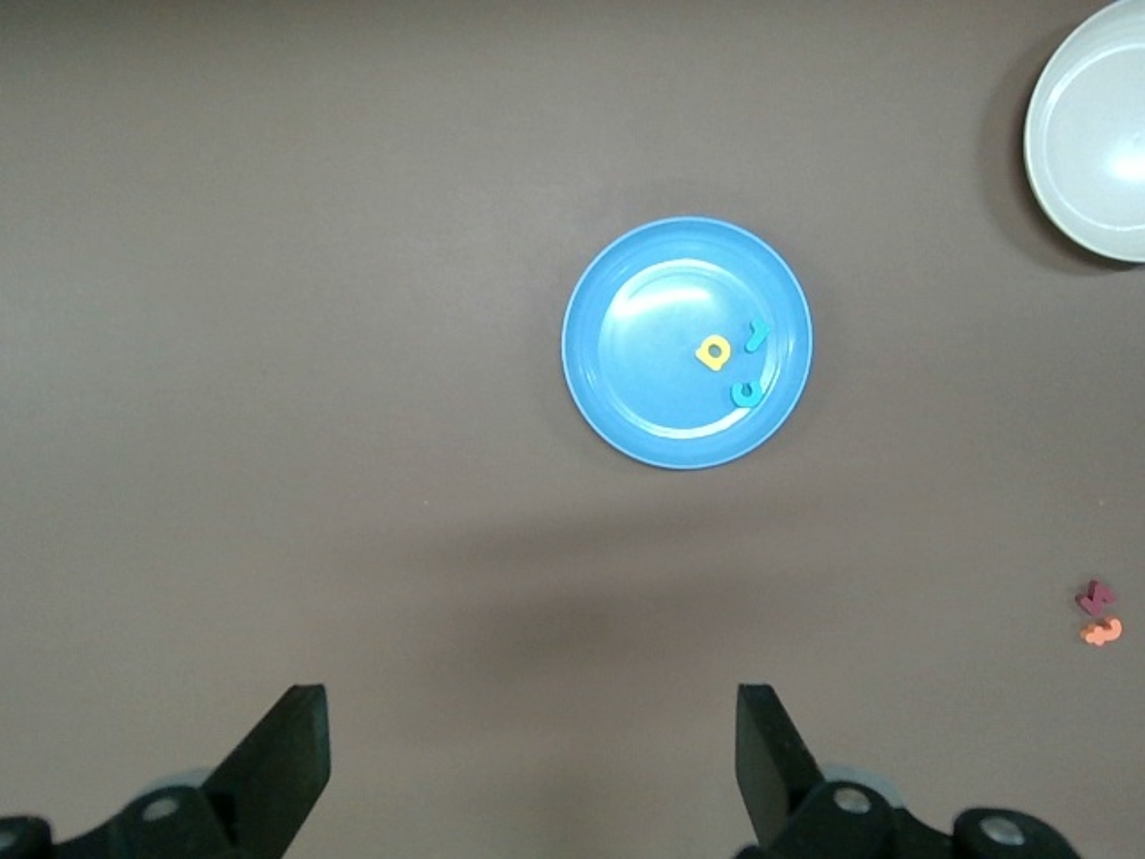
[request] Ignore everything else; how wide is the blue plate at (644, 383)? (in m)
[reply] Just about 0.199 m.
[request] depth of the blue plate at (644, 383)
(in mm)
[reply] I'd estimate 564 mm.
